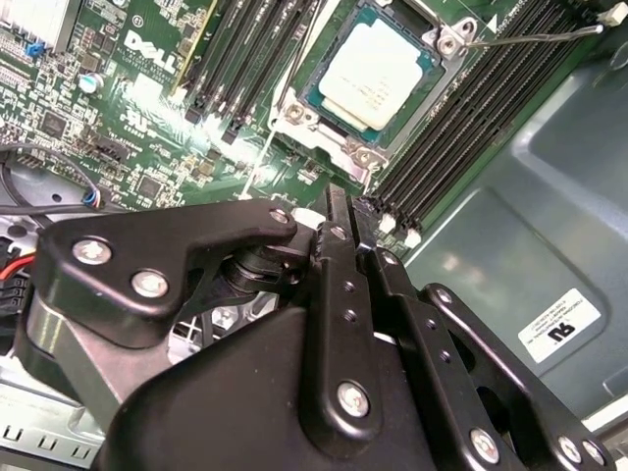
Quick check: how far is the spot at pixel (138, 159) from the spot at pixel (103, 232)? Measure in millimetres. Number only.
168

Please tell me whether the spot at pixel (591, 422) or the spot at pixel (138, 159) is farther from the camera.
spot at pixel (138, 159)

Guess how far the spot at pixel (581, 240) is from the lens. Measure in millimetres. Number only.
160

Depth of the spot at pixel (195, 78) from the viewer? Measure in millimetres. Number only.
196

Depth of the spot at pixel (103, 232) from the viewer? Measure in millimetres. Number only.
73

